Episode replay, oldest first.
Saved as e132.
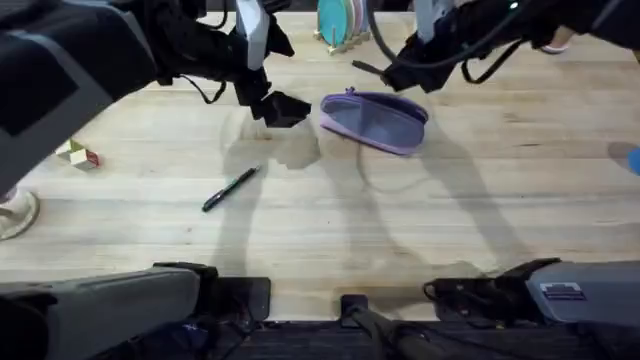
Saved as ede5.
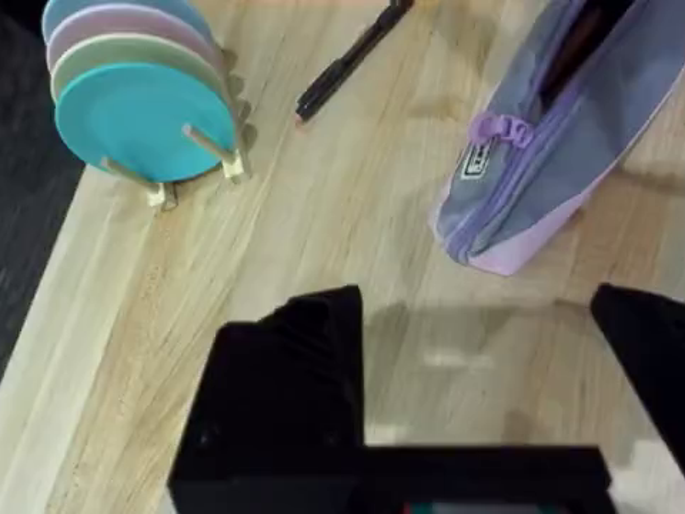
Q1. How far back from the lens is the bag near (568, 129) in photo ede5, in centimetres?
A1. About 26.9 centimetres

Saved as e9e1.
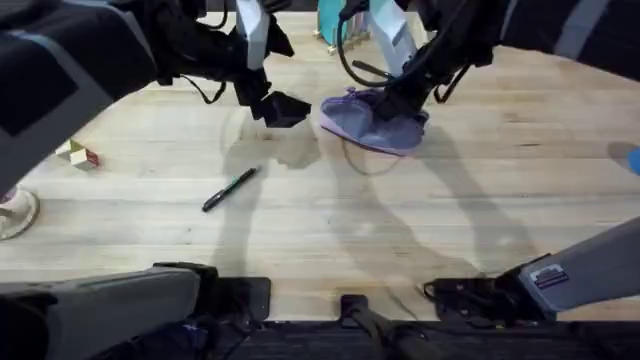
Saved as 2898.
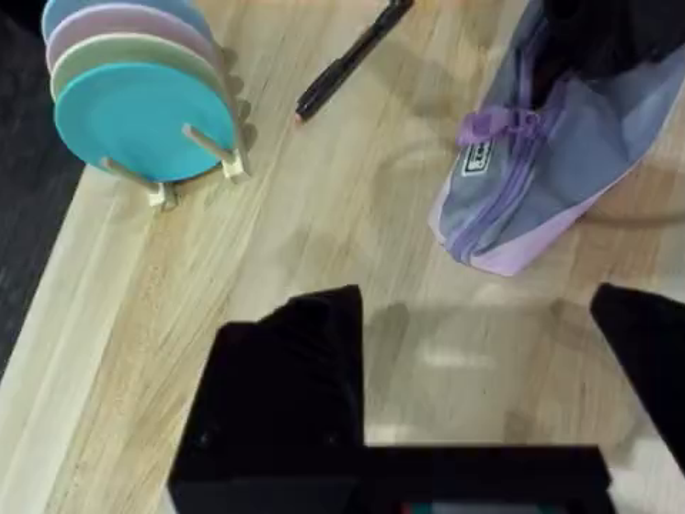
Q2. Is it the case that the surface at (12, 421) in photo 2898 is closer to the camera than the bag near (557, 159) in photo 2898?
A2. No

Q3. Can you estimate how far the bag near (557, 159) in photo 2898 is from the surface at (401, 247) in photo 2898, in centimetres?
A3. About 12.4 centimetres

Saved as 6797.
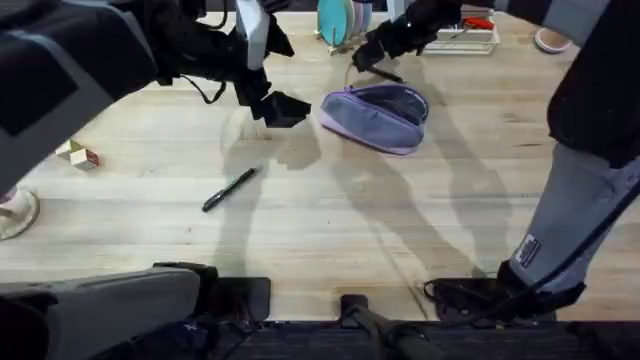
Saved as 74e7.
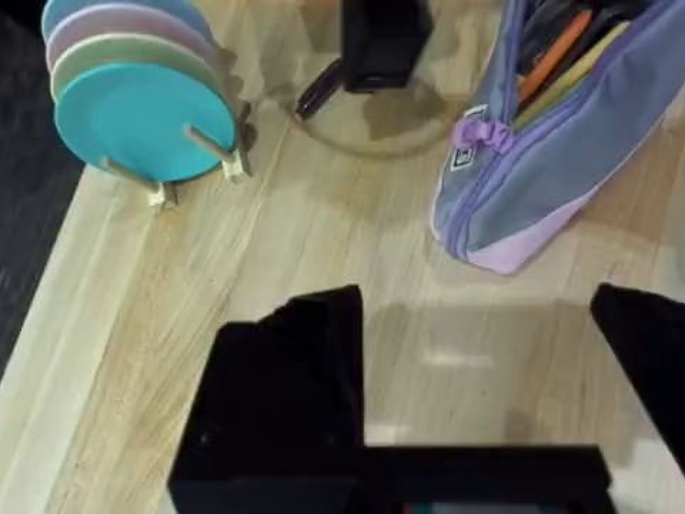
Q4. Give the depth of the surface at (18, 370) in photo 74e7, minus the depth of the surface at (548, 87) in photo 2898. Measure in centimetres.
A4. 17.0 centimetres

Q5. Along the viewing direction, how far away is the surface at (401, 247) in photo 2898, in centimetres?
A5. About 36.4 centimetres

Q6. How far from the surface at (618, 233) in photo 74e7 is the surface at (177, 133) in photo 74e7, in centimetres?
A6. About 30.6 centimetres

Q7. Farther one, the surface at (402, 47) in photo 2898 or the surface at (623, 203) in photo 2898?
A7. The surface at (402, 47) in photo 2898

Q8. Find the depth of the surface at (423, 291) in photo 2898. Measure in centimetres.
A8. About 35.3 centimetres

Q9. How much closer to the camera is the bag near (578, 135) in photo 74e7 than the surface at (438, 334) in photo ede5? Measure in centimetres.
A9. 7.3 centimetres

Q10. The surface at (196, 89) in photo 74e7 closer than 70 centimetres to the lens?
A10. Yes

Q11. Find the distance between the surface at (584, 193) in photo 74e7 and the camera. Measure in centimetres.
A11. About 30.9 centimetres

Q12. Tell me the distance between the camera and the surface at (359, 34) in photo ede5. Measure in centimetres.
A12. About 41.2 centimetres

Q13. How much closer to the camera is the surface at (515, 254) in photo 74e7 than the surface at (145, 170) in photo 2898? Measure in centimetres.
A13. 8.0 centimetres

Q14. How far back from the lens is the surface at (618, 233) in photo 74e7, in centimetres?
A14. About 32.4 centimetres

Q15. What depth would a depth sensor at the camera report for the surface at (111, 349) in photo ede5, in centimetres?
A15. About 41.6 centimetres

